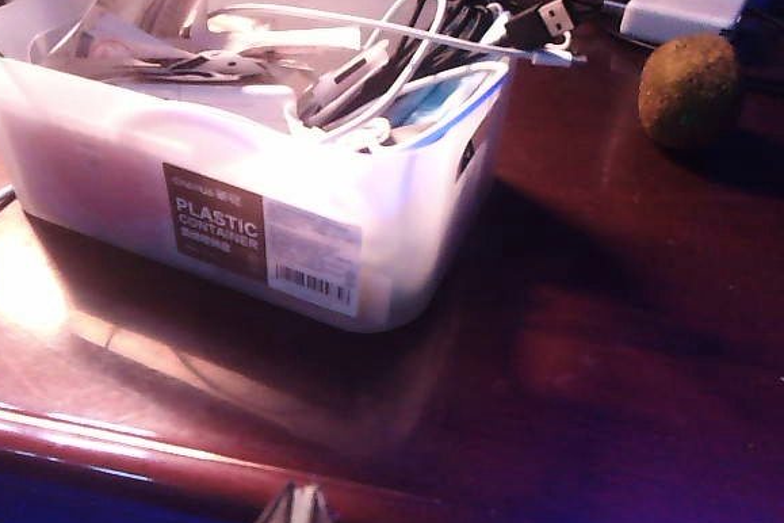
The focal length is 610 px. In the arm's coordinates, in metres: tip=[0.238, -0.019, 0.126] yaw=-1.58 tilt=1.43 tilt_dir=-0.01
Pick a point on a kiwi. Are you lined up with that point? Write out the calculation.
Kiwi: at (692, 77)
Where the gripper would land if lowered straight down: below the picture
Offset right in the picture ≈ 0.183 m
Offset up in the picture ≈ 0.267 m
Picture right, in the arm's axes = (cos(yaw), sin(yaw)) = (cos(-1.58), sin(-1.58)) = (-0.009, -1.000)
Picture up, in the arm's axes = (-sin(yaw), cos(yaw)) = (1.000, -0.009)
Move = offset right × picture right + offset up × picture up = 0.183 × (-0.009, -1.000) + 0.267 × (1.000, -0.009) = (0.265, -0.185) m
Goal = tip + move = (0.238, -0.019) + (0.265, -0.185) = (0.503, -0.204) m
Distance to move = √(0.265² + (-0.185)²) = 0.323 m
Lined up (within 0.02 m)? 0.323 ≥ 0.02, so no
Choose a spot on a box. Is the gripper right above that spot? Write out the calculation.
Box: at (333, 233)
Where the gripper would land if lowered straight down: below the picture
Offset right in the picture ≈ -0.002 m
Offset up in the picture ≈ 0.125 m
Picture right, in the arm's axes = (cos(yaw), sin(yaw)) = (cos(-1.58), sin(-1.58)) = (-0.009, -1.000)
Picture up, in the arm's axes = (-sin(yaw), cos(yaw)) = (1.000, -0.009)
Move = offset right × picture right + offset up × picture up = -0.002 × (-0.009, -1.000) + 0.125 × (1.000, -0.009) = (0.125, 0.001) m
Goal = tip + move = (0.238, -0.019) + (0.125, 0.001) = (0.363, -0.018) m
Distance to move = √(0.125² + 0.001²) = 0.125 m
Lined up (within 0.02 m)? 0.125 ≥ 0.02, so no
